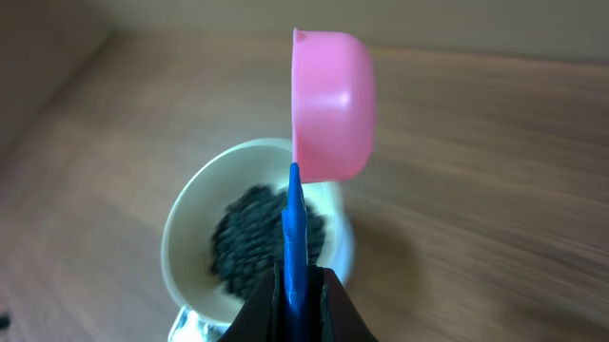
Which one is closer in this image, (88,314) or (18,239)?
(88,314)

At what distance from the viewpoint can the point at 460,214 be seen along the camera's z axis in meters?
0.31

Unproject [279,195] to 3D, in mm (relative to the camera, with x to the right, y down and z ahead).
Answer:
(-23, 26, 330)

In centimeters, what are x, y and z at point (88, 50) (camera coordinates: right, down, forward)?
(-55.2, -31.1, 79.4)

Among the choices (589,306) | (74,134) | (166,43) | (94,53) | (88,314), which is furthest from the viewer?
(94,53)

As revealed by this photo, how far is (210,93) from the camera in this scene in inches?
21.47

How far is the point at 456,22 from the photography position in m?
0.38

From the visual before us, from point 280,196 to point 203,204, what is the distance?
0.08m

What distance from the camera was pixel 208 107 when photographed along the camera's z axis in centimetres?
52.7

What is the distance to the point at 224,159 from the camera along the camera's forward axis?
31.8 centimetres

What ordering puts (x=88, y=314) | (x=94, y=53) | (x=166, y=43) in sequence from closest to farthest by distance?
(x=88, y=314) → (x=166, y=43) → (x=94, y=53)

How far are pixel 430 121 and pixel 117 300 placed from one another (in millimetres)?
461

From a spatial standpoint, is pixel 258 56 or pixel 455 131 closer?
pixel 455 131

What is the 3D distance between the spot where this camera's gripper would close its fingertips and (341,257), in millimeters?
216

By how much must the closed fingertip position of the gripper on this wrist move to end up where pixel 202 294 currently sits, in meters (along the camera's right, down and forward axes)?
(-0.090, 0.079, 0.184)

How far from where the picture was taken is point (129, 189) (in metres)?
0.50

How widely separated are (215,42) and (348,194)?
450 millimetres

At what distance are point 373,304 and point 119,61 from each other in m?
0.77

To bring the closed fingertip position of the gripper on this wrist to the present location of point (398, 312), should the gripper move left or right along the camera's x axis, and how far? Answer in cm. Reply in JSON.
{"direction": "right", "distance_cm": 9.1}

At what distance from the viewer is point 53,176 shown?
0.59 m

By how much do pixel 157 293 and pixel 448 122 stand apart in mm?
414

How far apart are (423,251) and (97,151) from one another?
0.59 metres

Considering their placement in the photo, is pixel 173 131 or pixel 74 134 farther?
pixel 74 134

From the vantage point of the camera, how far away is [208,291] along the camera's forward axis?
11.41 inches

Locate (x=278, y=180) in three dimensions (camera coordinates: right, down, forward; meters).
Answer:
(-0.025, 0.010, 0.332)

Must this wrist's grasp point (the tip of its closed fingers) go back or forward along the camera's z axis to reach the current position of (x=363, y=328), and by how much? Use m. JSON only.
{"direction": "back", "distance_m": 0.034}

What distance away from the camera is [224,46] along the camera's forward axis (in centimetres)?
60.5
